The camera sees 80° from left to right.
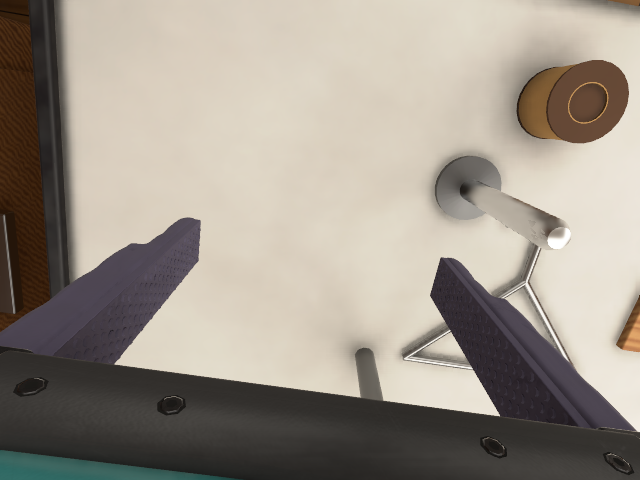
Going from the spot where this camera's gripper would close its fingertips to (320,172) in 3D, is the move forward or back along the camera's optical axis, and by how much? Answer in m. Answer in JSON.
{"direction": "forward", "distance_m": 0.222}

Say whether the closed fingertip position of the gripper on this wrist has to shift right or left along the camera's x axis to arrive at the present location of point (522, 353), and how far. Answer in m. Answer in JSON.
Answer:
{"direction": "right", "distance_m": 0.067}

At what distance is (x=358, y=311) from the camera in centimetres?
48.7

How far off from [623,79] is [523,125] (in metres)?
0.09

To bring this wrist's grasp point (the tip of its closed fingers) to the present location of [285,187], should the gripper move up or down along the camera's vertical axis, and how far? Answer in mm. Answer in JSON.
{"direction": "up", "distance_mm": 70}

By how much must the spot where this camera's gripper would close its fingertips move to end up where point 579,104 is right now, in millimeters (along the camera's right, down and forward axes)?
(239, -135, 144)

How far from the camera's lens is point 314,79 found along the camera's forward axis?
1.309 feet

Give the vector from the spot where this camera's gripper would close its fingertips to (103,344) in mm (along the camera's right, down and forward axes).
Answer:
(-64, 21, -94)

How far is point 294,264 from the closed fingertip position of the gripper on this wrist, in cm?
26.1

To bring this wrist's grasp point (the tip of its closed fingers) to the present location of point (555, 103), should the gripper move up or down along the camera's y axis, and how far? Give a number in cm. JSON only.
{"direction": "up", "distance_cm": 13.5}

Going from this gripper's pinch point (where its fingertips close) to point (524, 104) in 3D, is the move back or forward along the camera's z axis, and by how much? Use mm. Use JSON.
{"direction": "forward", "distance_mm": 184}

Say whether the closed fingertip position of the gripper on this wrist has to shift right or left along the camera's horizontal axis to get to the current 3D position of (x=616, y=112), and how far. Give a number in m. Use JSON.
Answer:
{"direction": "right", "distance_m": 0.273}

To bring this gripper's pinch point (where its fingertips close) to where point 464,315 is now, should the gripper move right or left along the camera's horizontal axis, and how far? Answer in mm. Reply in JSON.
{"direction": "right", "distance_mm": 63}

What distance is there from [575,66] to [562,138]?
0.06m

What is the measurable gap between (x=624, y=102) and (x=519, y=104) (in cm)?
8.8

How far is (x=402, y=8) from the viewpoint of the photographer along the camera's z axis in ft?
1.24

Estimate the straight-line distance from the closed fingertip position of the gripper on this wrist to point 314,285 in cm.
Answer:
27.2

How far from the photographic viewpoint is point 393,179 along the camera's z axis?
1.419ft

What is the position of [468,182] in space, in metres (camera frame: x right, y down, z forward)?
(0.160, -0.062, 0.411)

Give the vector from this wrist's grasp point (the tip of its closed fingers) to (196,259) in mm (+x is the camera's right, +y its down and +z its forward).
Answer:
(-65, 0, -5)
